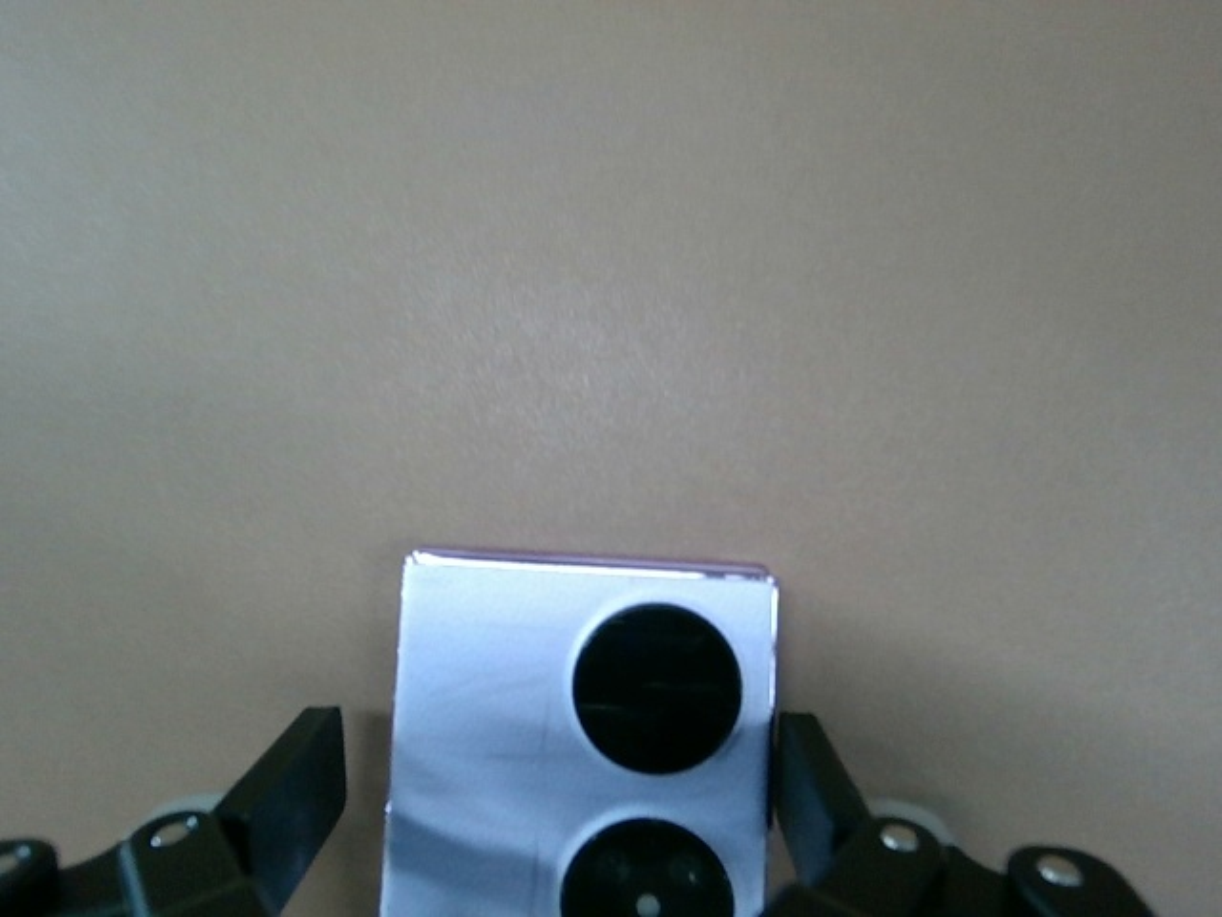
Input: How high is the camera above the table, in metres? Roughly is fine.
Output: Around 0.16 meters.
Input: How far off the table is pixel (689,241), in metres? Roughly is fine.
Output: Around 0.00 meters.
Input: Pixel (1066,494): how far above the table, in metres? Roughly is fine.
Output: Around 0.00 meters.
